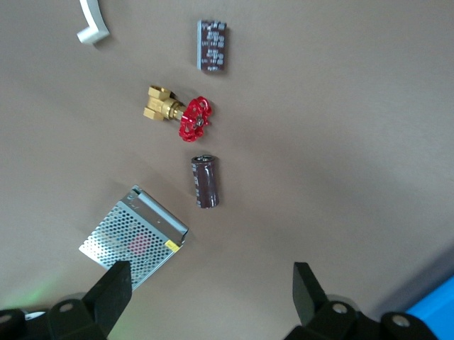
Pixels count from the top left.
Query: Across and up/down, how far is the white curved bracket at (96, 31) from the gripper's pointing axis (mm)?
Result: 128 millimetres to the left / 199 millimetres up
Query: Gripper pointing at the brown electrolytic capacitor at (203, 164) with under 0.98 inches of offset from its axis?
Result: No
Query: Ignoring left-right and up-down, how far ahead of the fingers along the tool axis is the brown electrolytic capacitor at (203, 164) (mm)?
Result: 168 millimetres
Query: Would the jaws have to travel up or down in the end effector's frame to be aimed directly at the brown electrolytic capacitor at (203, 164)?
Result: Up
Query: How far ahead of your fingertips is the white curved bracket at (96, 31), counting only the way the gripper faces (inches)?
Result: 5.4 inches
